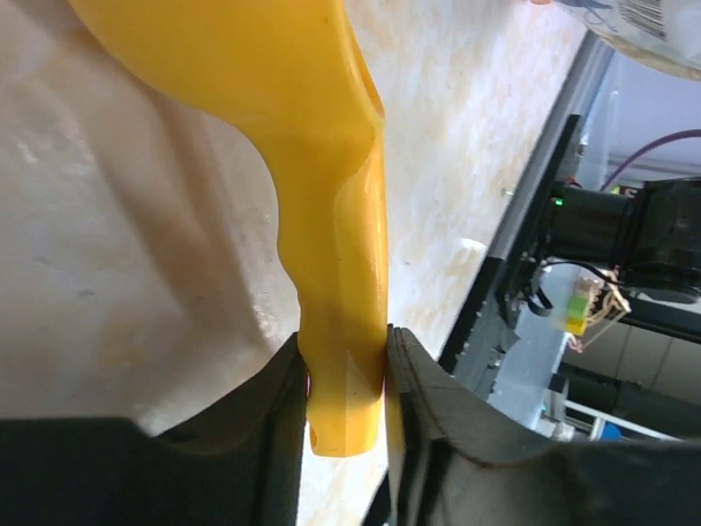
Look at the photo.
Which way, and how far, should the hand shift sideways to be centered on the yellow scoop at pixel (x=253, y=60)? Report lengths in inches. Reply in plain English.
Centering the tool tip on the yellow scoop at pixel (x=253, y=60) calls for a sideways translation of 0.6 in to the left.
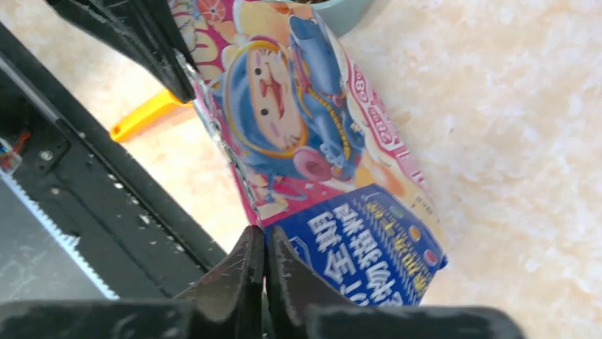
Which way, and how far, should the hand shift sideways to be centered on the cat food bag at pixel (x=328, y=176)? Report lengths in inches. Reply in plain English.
Centering the tool tip on the cat food bag at pixel (x=328, y=176) calls for a sideways translation of 1.6 in to the right.
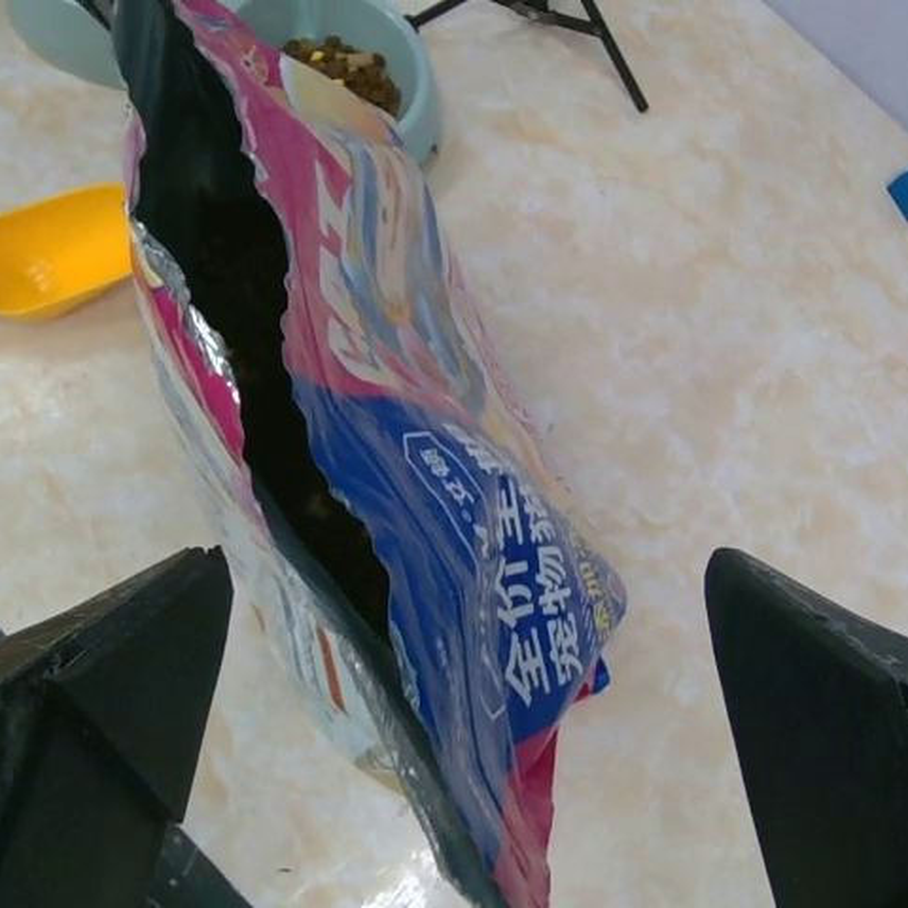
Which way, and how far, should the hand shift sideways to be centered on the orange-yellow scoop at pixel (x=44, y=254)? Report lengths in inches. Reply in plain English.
Centering the tool tip on the orange-yellow scoop at pixel (x=44, y=254) calls for a sideways translation of 9.6 in to the left.
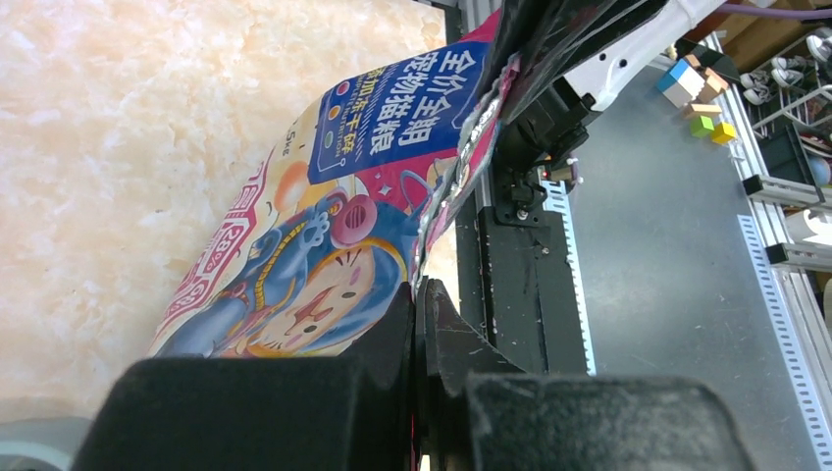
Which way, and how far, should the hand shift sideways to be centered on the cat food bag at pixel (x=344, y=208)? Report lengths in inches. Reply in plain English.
Centering the tool tip on the cat food bag at pixel (x=344, y=208) calls for a sideways translation of 1.8 in to the left.
